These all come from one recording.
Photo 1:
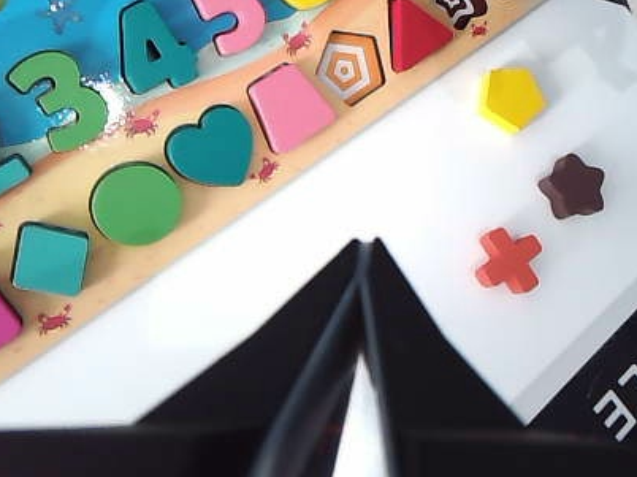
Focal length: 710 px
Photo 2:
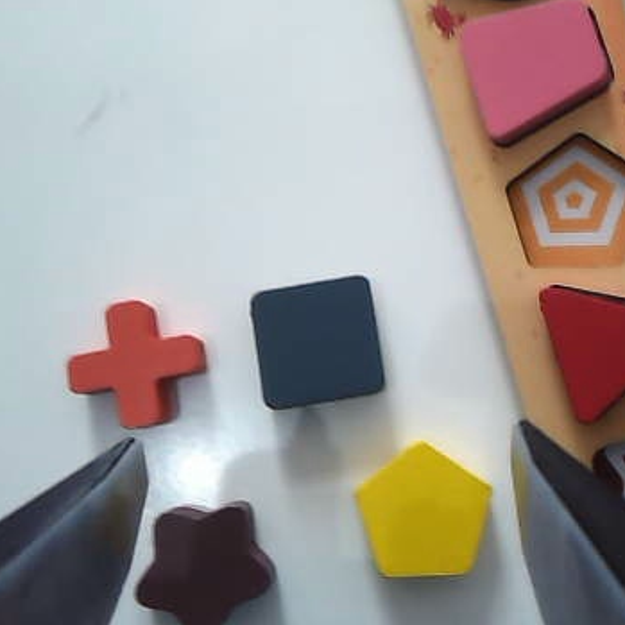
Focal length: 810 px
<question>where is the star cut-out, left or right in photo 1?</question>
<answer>right</answer>
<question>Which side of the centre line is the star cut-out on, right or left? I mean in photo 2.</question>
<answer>left</answer>
